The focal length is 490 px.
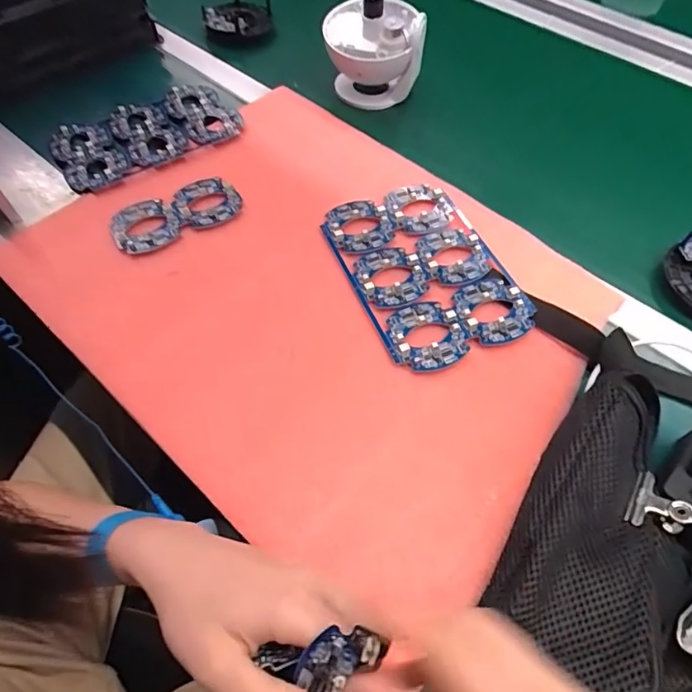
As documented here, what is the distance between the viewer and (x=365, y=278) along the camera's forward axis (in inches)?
17.60

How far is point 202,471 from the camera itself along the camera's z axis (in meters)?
0.36

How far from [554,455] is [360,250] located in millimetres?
251

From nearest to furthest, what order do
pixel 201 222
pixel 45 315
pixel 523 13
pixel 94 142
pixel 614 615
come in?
pixel 614 615 → pixel 45 315 → pixel 201 222 → pixel 94 142 → pixel 523 13

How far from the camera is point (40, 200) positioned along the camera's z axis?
51.2 cm

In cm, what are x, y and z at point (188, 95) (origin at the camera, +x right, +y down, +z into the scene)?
(-19.5, -31.1, 60.2)

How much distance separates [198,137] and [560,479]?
0.51m

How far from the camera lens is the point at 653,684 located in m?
0.26

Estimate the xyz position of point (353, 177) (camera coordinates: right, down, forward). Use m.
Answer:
(0.008, -0.176, 0.509)

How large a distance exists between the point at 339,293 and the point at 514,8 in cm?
68.6

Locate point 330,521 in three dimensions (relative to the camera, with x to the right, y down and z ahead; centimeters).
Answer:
(-1.1, 12.5, 34.7)

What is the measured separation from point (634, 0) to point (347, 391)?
1127 mm

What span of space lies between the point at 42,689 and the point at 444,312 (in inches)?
19.01

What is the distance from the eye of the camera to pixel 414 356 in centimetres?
40.4

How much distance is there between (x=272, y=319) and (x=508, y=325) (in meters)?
0.21

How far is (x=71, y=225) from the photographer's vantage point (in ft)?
1.61

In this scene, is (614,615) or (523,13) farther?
(523,13)

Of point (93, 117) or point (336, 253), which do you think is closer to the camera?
point (336, 253)

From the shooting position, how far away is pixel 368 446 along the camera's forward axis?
1.232ft

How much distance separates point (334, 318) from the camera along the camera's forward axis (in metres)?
0.44

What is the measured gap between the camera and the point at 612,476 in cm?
31.8

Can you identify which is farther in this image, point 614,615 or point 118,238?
point 118,238

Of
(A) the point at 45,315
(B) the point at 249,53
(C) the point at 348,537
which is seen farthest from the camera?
(B) the point at 249,53
